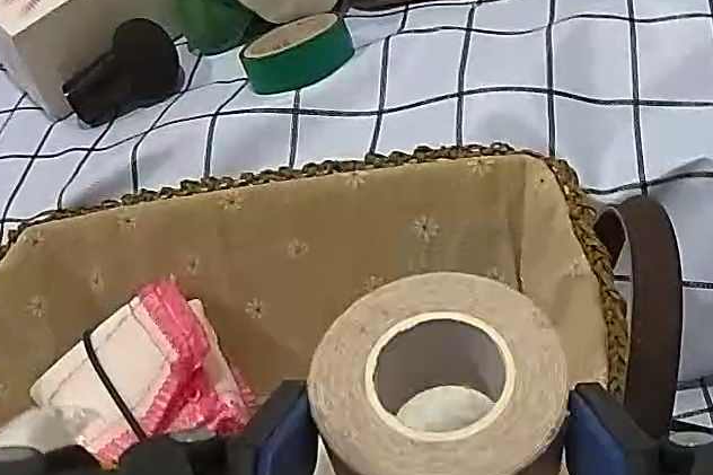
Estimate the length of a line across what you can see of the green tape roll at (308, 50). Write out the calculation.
True size: about 4.6 cm
Edge pixels: (245, 71), (349, 37)
Size in pixels = sqrt((349 - 245)^2 + (71 - 37)^2) = 109 px
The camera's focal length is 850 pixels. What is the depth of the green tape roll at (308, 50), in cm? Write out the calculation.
Distance = focal length * true size / size in pixels = 850 * 4.6 / 109 = 35.9 cm
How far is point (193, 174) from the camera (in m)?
0.333
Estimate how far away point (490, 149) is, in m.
0.304
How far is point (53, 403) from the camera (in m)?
0.287
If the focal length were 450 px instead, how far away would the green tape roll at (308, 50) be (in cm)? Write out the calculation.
Distance = focal length * true size / size in pixels = 450 * 4.6 / 109 = 19.0 cm
